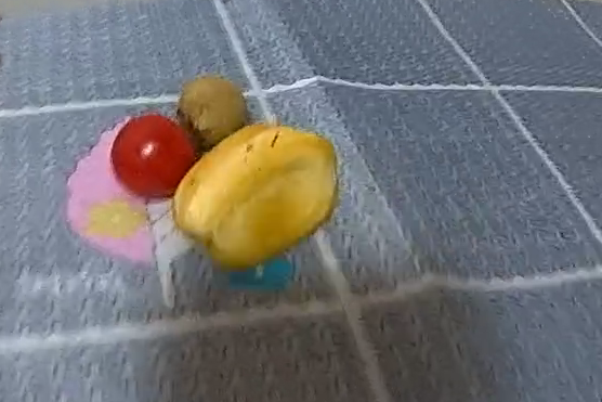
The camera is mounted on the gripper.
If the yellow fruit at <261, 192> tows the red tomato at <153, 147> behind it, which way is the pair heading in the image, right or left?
right
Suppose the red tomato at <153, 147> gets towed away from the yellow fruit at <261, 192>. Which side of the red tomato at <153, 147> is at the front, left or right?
left
